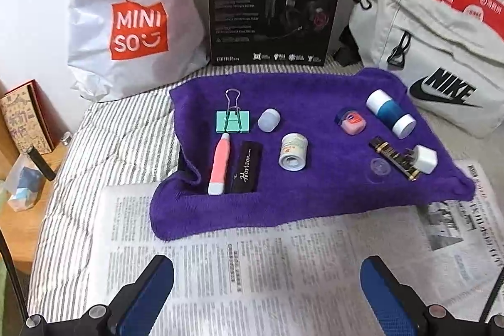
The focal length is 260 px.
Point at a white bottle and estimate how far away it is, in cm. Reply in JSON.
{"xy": [293, 151], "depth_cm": 26.7}
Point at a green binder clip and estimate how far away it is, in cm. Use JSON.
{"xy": [232, 119], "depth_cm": 30.9}
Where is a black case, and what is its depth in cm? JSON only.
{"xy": [247, 167], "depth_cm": 27.2}
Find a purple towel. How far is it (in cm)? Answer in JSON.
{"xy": [312, 199], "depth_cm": 23.5}
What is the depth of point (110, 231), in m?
0.232
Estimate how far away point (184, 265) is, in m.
0.223
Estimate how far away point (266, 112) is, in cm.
30.8
